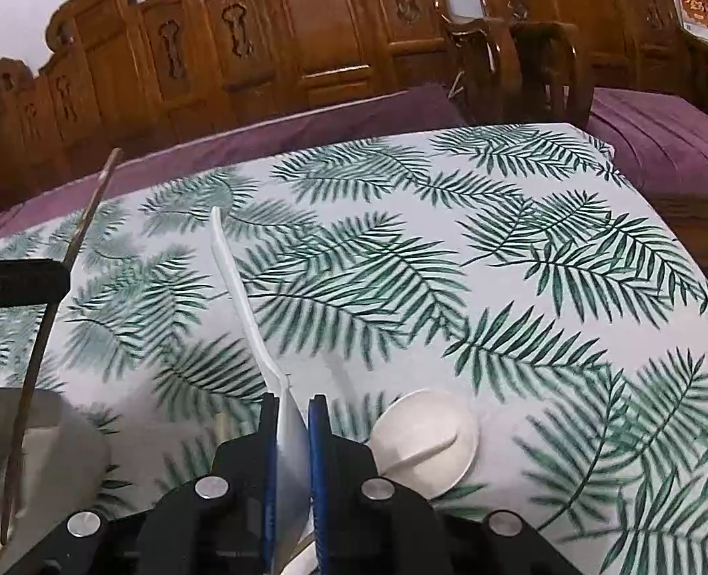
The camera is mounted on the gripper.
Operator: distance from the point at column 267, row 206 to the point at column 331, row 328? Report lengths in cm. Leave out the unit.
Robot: 21.1
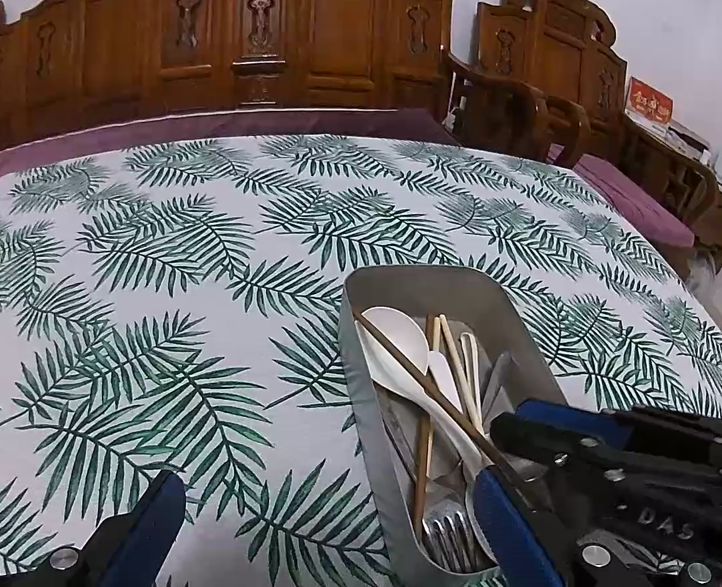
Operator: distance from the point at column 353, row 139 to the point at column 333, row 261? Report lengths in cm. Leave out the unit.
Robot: 35.8
